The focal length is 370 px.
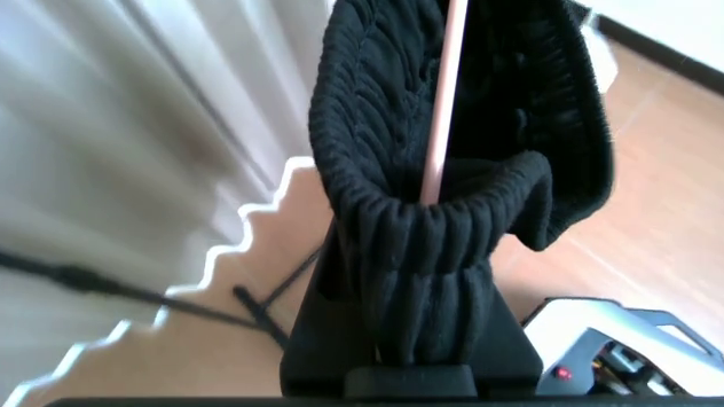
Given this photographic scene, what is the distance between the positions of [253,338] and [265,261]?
259 mm

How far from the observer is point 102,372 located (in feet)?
4.127

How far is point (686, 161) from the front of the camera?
1.270 metres

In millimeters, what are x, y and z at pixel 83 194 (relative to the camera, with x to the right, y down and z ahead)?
(-639, -21, 848)

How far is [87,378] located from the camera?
1254 mm

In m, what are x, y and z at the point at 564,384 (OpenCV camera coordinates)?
(0.466, 0.418, 0.857)

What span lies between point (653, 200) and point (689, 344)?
1.779 feet

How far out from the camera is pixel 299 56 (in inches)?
42.62

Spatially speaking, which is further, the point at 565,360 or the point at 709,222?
the point at 709,222

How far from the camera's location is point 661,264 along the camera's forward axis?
1.160m

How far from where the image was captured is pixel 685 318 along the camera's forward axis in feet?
3.591

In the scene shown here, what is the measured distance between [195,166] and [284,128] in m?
0.316

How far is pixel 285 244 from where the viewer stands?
1.347 meters

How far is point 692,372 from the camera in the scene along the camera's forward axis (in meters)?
0.837

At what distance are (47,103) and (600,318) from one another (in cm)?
126.8

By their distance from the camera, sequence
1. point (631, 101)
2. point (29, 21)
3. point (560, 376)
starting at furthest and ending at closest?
point (631, 101) → point (560, 376) → point (29, 21)

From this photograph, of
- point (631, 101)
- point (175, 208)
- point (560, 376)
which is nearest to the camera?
point (560, 376)

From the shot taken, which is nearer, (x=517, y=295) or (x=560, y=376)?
(x=560, y=376)

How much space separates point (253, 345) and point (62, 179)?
73.2 cm

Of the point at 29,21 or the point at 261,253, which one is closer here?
the point at 29,21

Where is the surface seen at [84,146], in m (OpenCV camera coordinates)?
(-0.585, -0.121, 0.780)

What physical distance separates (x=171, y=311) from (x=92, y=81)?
874 millimetres

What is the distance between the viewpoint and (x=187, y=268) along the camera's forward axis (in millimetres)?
1322
